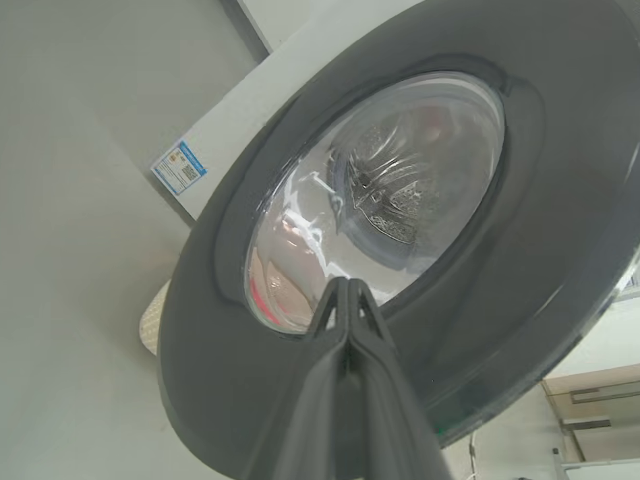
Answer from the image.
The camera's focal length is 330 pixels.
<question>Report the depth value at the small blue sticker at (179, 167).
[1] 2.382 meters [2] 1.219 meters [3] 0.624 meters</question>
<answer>[3] 0.624 meters</answer>
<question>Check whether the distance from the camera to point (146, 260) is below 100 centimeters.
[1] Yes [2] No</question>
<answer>[1] Yes</answer>
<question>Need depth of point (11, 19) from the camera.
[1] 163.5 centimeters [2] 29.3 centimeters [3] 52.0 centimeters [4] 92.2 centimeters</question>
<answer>[3] 52.0 centimeters</answer>
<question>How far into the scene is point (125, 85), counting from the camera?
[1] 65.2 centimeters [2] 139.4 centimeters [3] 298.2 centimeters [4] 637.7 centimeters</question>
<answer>[1] 65.2 centimeters</answer>
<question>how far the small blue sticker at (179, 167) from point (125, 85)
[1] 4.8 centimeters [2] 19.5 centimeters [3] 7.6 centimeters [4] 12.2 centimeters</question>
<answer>[2] 19.5 centimeters</answer>
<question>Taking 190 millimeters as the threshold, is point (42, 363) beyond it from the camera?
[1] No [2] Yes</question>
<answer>[2] Yes</answer>
